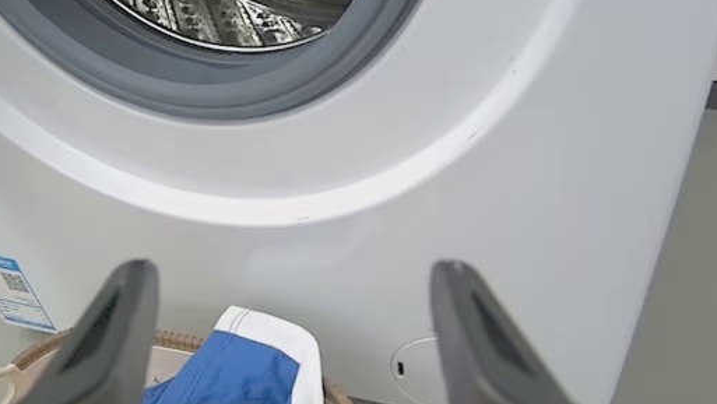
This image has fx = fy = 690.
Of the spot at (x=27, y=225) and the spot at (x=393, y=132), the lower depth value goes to the spot at (x=393, y=132).
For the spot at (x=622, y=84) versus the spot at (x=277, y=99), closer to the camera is the spot at (x=622, y=84).
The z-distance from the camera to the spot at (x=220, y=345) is 516 millimeters.
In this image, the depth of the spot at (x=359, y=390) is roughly 615 millimeters.
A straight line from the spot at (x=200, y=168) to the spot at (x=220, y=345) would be 136 millimeters long.
